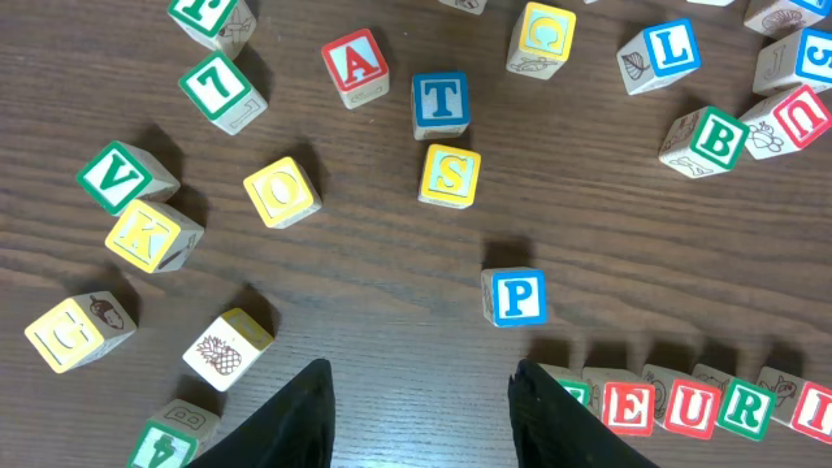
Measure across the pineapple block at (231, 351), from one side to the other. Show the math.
Actual size ~ 3.0 cm
Opposite edges: (208, 329), (248, 367)
Apparent size = sqrt((248 - 208)**2 + (367 - 329)**2) = 55 px
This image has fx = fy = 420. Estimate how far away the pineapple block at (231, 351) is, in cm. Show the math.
Depth = focal length * actual size / apparent size = 420 * 3.0 / 55 = 22.9 cm
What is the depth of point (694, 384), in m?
0.24
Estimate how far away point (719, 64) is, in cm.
27.9
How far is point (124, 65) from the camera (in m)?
0.25
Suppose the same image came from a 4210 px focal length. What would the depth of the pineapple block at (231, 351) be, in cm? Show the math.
Depth = focal length * actual size / apparent size = 4210 * 3.0 / 55 = 229.6 cm
